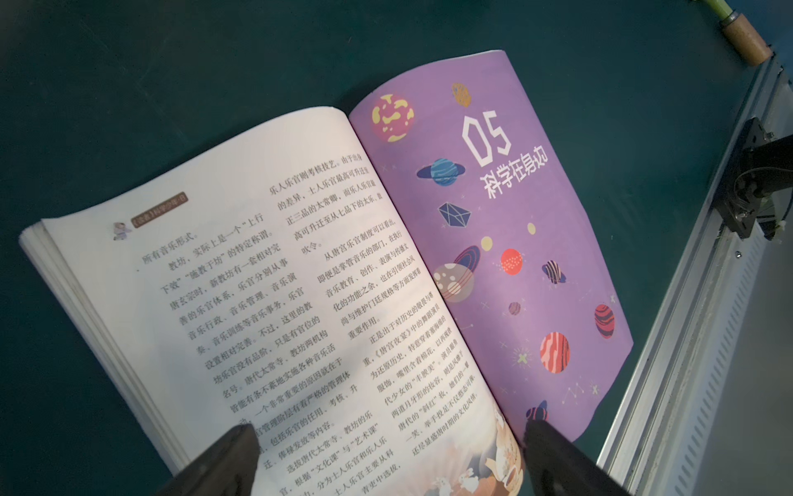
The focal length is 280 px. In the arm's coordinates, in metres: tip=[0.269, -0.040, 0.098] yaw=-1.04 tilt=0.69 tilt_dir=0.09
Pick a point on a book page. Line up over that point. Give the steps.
Book page: at (254, 277)
Spot straight below the gripper: (356, 370)
Offset right in the image ≈ -0.054 m
Offset up in the image ≈ 0.047 m
Image right, in the arm's axes = (cos(yaw), sin(yaw)) = (cos(-1.04), sin(-1.04)) = (0.506, -0.862)
Image up, in the arm's axes = (-sin(yaw), cos(yaw)) = (0.862, 0.506)
Move = offset right · image right + offset up · image up = -0.054 · (0.506, -0.862) + 0.047 · (0.862, 0.506) = (0.013, 0.070) m
New position = tip + move = (0.269, -0.040) + (0.013, 0.070) = (0.282, 0.030) m
Distance to move = √(0.013² + 0.070²) = 0.071 m
Lined up already (within 0.02 m)? 0.071 ≥ 0.02, so no
